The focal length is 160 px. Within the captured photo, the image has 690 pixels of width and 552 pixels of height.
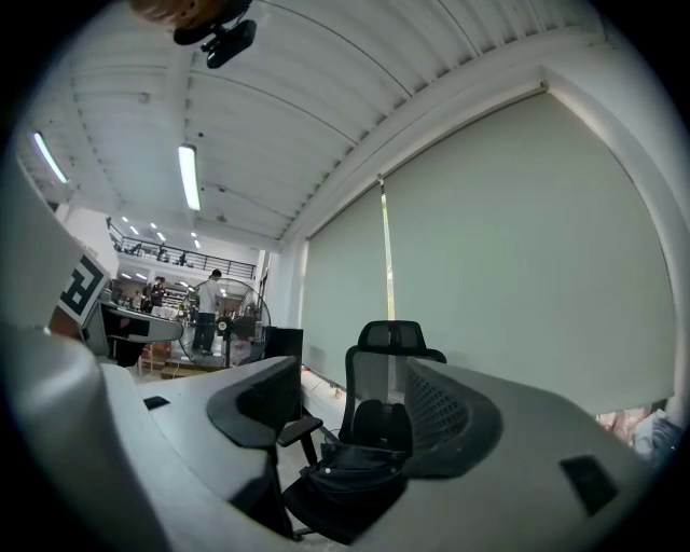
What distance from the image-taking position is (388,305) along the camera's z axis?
128.7cm

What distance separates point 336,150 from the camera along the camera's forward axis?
5.321 ft

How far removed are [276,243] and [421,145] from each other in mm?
3512

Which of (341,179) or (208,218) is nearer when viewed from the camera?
(341,179)

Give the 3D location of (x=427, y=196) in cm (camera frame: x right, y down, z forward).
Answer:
(62.9, -65.4, 114.3)

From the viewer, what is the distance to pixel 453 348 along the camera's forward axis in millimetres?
836

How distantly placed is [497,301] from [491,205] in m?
0.579

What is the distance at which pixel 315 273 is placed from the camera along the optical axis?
2.499 m

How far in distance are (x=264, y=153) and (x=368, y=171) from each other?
4.242 ft

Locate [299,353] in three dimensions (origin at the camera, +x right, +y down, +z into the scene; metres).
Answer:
(-0.560, 0.847, 1.738)

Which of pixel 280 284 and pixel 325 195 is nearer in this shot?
pixel 325 195

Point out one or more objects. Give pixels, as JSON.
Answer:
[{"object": "black bag", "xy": [350, 467]}]

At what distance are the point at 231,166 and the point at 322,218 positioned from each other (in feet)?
4.997

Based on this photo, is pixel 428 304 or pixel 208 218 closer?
pixel 428 304

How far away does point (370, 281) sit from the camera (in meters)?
1.502

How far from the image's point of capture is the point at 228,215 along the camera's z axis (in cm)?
269.1

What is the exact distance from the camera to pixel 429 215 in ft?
3.654

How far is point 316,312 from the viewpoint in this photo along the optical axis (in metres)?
2.254
